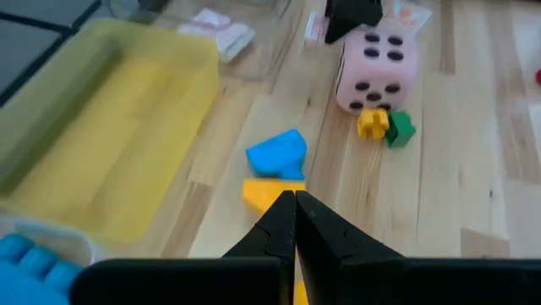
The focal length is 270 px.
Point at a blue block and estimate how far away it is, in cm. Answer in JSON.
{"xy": [276, 156], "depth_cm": 29.4}
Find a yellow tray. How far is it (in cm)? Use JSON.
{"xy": [100, 121], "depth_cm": 35.8}
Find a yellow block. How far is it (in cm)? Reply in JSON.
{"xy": [373, 122], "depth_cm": 32.1}
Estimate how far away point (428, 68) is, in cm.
39.8
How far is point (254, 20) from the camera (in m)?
0.459
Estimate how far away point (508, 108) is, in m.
0.359
